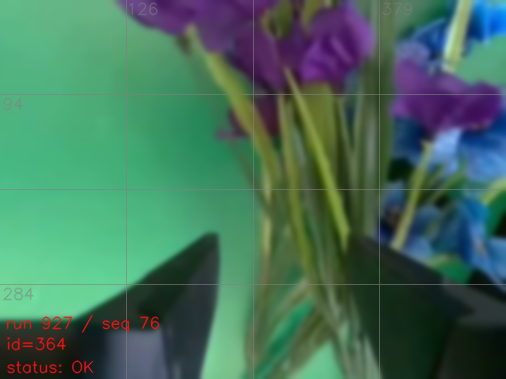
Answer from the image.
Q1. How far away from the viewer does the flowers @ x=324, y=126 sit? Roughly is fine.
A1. 122 mm.

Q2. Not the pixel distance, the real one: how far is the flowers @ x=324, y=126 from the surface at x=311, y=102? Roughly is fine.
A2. 10 mm.

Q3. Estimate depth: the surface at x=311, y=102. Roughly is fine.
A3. 120 mm.

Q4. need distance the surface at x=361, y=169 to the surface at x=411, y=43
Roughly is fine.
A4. 53 mm.

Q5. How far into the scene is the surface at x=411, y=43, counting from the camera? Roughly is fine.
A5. 130 mm.

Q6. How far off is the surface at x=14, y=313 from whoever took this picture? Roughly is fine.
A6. 188 mm.

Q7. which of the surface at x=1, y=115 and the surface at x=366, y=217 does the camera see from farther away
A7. The surface at x=1, y=115.

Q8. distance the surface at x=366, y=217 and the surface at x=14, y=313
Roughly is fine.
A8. 193 mm.

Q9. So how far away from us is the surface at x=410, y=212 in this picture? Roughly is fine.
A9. 138 mm.

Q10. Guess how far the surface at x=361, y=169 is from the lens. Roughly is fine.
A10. 127 mm.

